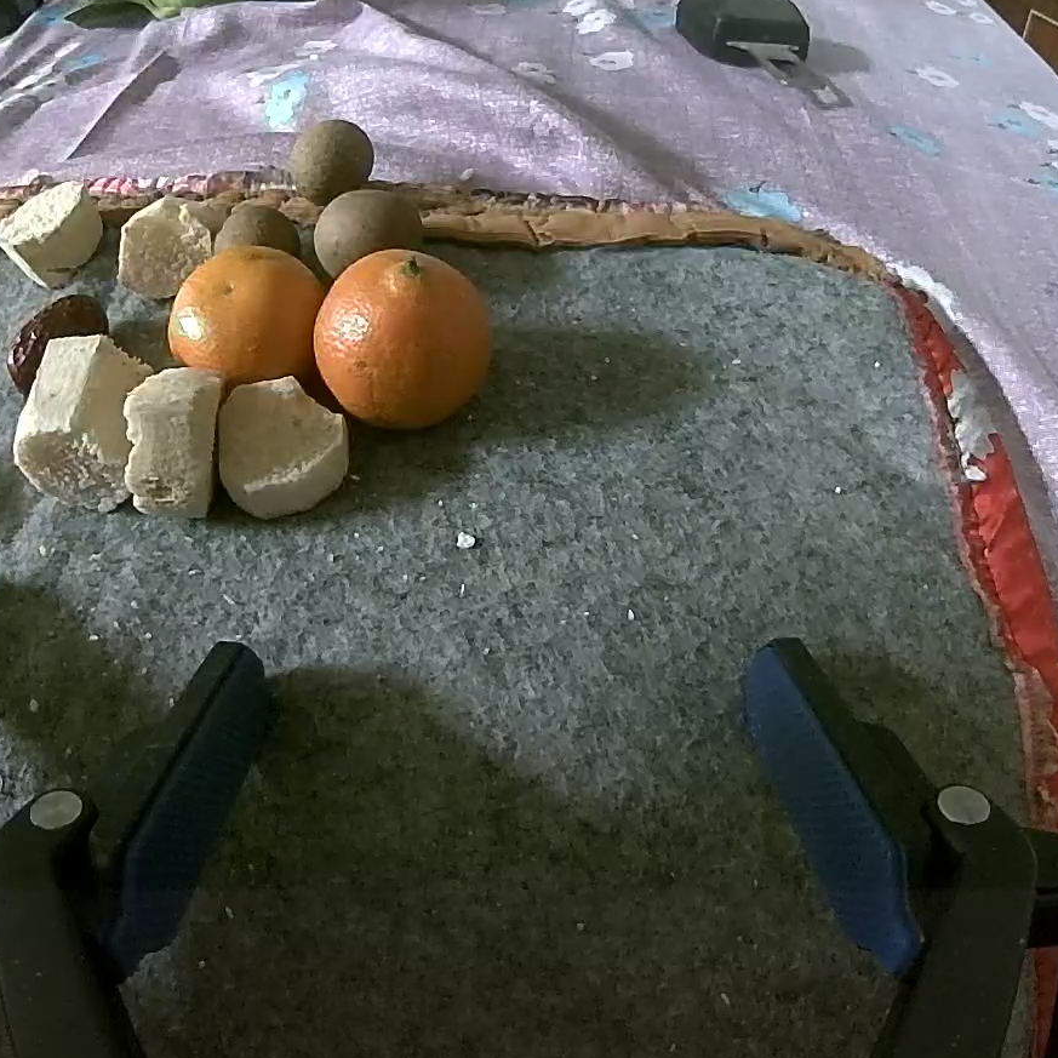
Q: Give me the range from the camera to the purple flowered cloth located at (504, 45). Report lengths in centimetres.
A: roughly 28.3 centimetres
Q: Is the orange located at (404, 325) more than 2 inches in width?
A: nope
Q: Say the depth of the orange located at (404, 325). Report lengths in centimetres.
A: roughly 13.0 centimetres
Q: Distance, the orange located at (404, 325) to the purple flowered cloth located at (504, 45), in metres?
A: roughly 0.218 metres
